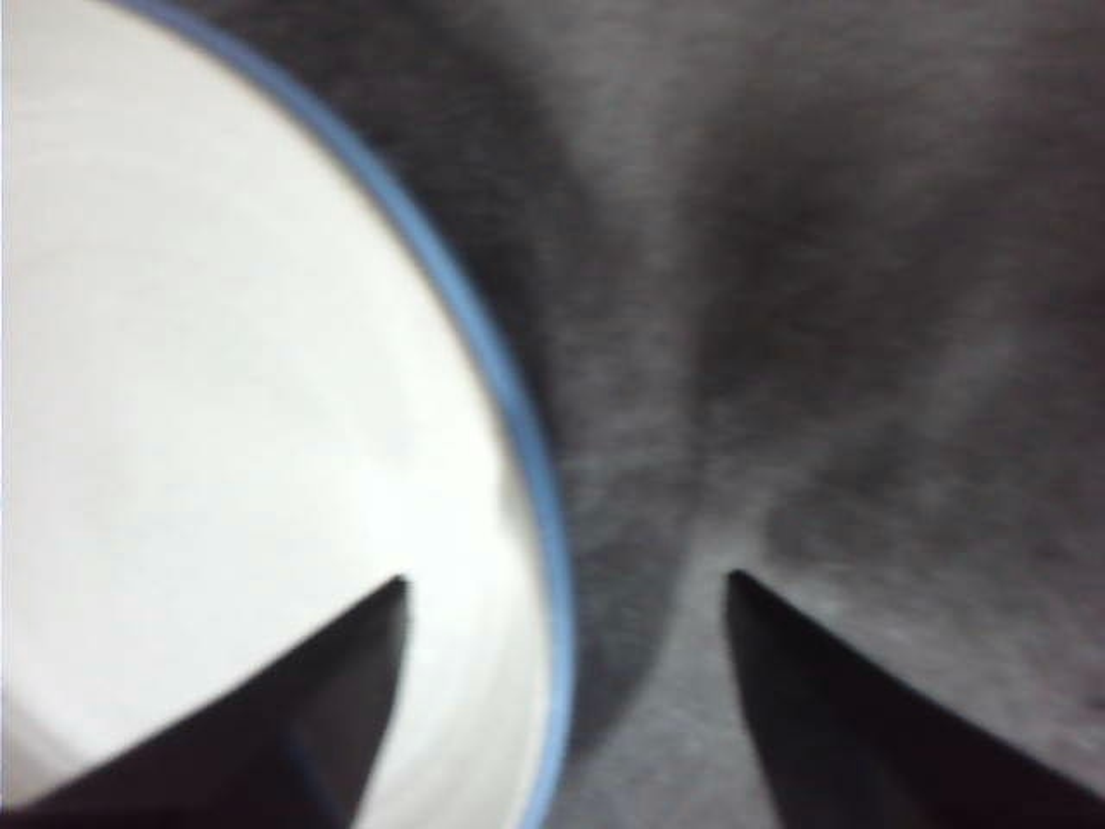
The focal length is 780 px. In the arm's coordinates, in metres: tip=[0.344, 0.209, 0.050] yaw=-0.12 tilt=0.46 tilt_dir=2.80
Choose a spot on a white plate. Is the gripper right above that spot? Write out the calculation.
White plate: at (259, 427)
Going straight down, the gripper lands at: (621, 547)
Error right in the image ≈ -0.072 m
Error up in the image ≈ 0.015 m
Image right, in the arm's axes = (cos(yaw), sin(yaw)) = (cos(-0.12), sin(-0.12)) = (0.993, -0.120)
Image up, in the arm's axes = (-sin(yaw), cos(yaw)) = (0.120, 0.993)
Move = error right * image right + error up * image up = -0.072 * (0.993, -0.120) + 0.015 * (0.120, 0.993) = (-0.070, 0.024) m
Goal = tip + move = (0.344, 0.209) + (-0.070, 0.024) = (0.274, 0.233) m
Distance to move = sqrt((-0.070)^2 + 0.024^2) = 0.074 m
Lined up (within 0.02 m)? 0.074 >= 0.02, so no
